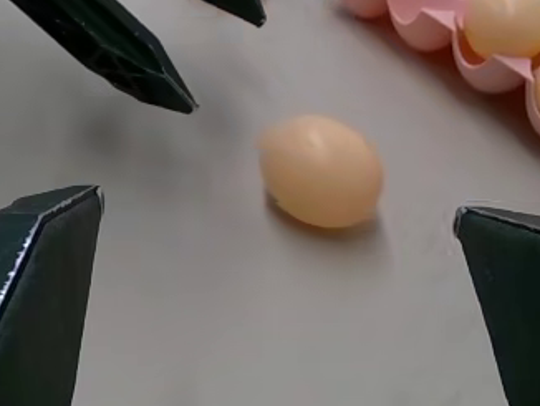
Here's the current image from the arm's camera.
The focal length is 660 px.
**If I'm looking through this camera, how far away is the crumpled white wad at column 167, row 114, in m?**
not found

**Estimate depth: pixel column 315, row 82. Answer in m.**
0.327

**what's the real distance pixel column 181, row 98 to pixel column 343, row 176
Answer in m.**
0.070

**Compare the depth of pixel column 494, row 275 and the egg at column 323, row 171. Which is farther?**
egg at column 323, row 171

